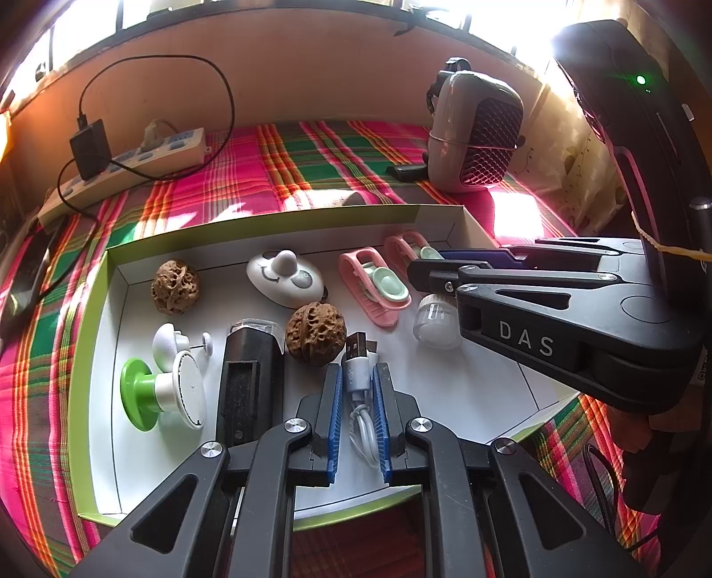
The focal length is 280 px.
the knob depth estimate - 5.2 inches
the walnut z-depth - 4.6 inches
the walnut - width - 1.1 inches
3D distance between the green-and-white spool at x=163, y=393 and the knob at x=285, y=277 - 3.1 inches
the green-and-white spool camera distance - 3.3 inches
